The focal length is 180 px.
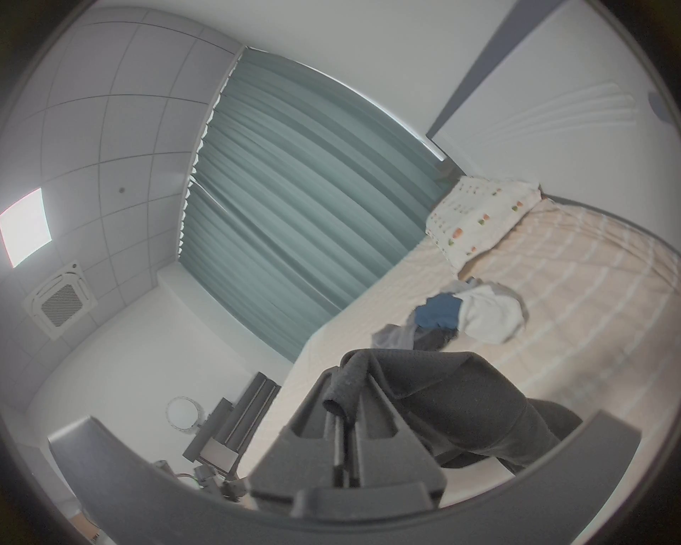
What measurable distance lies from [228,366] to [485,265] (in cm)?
330.8

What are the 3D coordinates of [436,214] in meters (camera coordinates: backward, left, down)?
(-0.952, -0.554, -0.331)

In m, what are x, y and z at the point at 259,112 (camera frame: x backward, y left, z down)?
(-1.294, 0.756, -1.504)

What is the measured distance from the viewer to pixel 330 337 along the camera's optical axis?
4.553 feet

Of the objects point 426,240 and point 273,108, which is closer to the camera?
point 426,240

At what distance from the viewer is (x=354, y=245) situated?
1.667m

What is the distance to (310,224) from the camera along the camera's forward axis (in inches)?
66.47

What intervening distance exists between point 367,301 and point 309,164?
1.238 metres

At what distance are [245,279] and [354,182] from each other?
1.833 meters

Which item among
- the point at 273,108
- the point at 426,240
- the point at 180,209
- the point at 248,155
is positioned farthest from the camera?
the point at 180,209

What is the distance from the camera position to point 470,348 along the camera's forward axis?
37.6cm

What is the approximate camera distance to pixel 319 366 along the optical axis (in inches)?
43.94

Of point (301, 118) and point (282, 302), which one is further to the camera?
point (282, 302)

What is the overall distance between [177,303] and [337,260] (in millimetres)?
2801

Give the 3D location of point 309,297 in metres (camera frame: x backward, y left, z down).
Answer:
(-2.108, 0.353, 0.292)

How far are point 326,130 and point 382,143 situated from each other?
1.542 ft

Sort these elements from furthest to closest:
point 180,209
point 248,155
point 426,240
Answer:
1. point 180,209
2. point 248,155
3. point 426,240

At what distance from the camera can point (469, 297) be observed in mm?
371

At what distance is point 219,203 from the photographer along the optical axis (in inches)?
73.35

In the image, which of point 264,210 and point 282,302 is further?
point 282,302

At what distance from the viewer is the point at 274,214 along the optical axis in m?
1.743

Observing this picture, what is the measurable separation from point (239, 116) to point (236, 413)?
3.542 m

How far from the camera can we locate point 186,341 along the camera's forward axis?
88.96 inches
